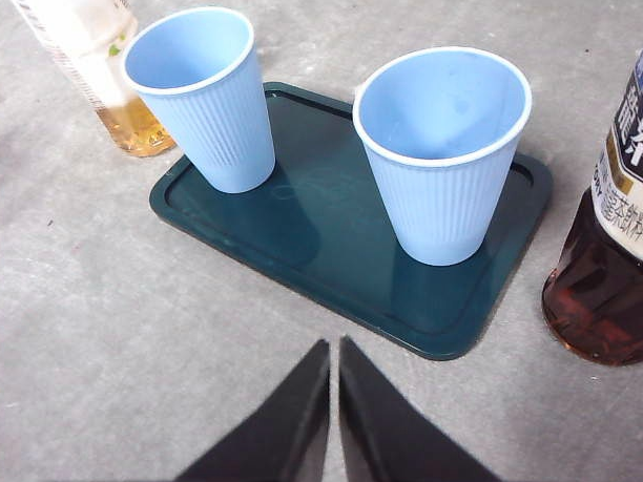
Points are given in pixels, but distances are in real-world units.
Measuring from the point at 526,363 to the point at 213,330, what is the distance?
0.191 m

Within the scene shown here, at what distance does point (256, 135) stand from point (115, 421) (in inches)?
7.95

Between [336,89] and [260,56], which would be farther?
[260,56]

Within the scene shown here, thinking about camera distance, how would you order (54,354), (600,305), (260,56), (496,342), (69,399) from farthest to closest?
(260,56)
(54,354)
(69,399)
(496,342)
(600,305)

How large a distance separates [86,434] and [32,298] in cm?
12.2

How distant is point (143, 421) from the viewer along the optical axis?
285 millimetres

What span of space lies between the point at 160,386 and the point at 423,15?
40.2 centimetres

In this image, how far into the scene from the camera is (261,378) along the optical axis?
0.286 meters

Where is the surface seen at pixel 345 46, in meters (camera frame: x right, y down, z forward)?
(0.023, -0.187, 0.455)

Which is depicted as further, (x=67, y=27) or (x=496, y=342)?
(x=67, y=27)

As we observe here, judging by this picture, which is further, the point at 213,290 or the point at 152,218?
the point at 152,218

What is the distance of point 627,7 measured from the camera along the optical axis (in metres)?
0.410

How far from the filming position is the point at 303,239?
0.333 metres

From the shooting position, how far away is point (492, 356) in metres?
0.267

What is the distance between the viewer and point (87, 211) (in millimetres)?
395

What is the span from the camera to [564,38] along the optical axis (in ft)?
1.322

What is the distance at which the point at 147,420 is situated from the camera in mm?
285

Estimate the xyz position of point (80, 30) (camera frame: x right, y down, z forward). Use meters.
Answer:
(-0.158, -0.138, 0.315)

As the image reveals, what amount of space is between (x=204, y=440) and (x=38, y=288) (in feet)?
0.606

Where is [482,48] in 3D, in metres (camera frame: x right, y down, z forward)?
(0.142, -0.169, 0.415)

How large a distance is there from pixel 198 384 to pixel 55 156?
280 millimetres

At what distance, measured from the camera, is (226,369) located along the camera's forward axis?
11.56 inches

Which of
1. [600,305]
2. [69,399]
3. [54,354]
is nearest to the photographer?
[600,305]
